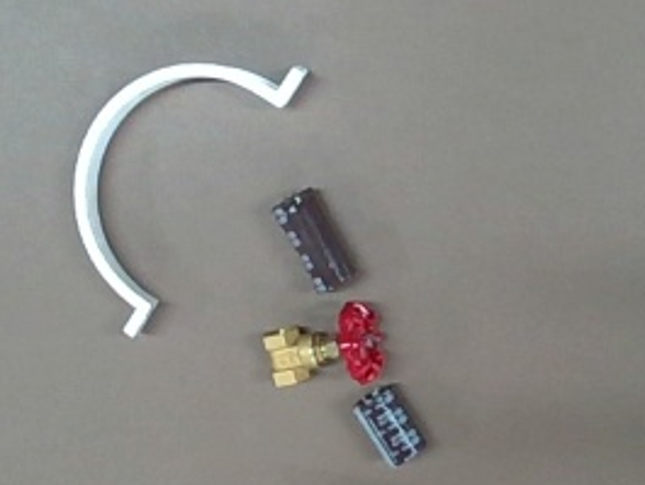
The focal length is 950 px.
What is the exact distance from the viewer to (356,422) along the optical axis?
2.048ft

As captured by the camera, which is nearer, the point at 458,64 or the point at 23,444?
the point at 458,64

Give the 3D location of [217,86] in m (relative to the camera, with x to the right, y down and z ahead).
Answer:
(-0.065, -0.096, 0.610)

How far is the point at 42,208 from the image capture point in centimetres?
62.6

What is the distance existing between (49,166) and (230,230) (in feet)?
0.403

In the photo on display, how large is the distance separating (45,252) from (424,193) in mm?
251

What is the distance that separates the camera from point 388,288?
61.4 centimetres

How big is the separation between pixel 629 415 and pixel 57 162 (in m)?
0.408

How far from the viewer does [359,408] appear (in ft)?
1.966

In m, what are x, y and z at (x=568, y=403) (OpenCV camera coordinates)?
(0.163, 0.106, 0.612)

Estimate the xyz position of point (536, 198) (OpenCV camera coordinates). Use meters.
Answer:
(0.136, -0.027, 0.602)

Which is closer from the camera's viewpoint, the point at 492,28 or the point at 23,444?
the point at 492,28

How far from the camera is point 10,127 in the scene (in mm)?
623

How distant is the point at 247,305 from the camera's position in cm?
62.2

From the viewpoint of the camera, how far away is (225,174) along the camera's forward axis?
615mm

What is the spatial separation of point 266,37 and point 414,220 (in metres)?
0.146

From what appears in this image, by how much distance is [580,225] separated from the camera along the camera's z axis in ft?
1.971

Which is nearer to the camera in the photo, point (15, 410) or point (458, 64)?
point (458, 64)

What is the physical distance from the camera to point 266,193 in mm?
614

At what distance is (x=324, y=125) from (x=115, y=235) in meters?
0.153

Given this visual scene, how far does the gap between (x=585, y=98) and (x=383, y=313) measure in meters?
0.184
